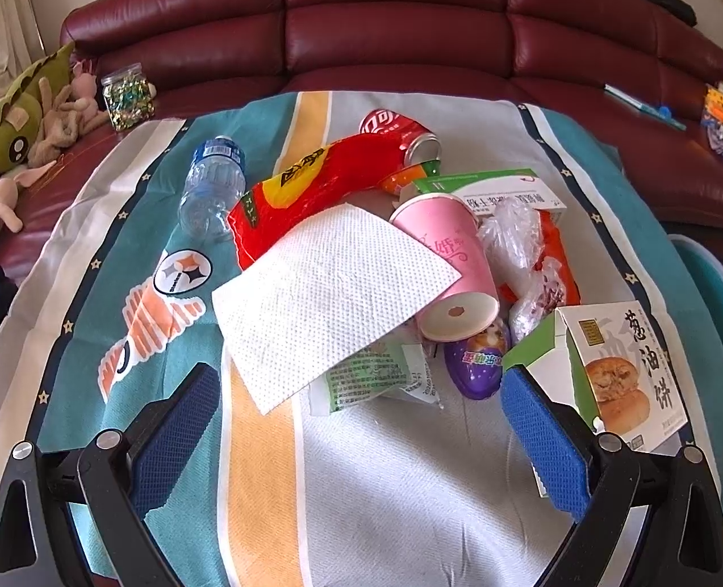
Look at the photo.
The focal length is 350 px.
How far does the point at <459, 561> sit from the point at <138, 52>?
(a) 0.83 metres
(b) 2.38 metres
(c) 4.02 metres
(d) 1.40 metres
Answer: d
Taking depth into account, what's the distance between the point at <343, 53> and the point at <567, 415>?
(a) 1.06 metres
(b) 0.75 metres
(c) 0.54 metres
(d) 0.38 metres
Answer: a
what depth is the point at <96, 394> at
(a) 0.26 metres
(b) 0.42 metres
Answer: a
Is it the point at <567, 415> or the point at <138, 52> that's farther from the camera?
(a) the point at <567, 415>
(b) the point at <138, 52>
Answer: b
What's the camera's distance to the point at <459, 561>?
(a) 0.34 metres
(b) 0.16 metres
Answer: b
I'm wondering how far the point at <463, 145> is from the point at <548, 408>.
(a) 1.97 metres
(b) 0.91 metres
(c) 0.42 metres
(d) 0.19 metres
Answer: c
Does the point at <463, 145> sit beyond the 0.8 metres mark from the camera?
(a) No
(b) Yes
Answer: a
